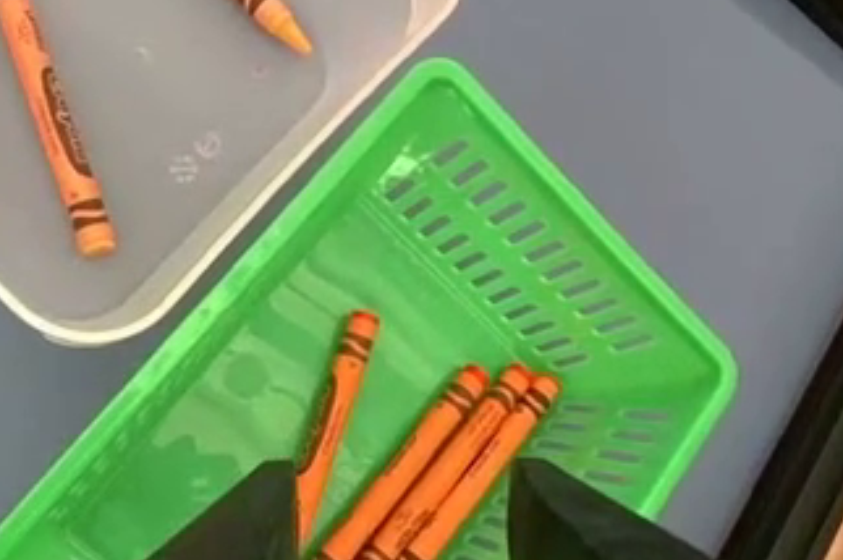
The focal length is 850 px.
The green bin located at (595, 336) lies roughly 14.2cm from the fingertips.
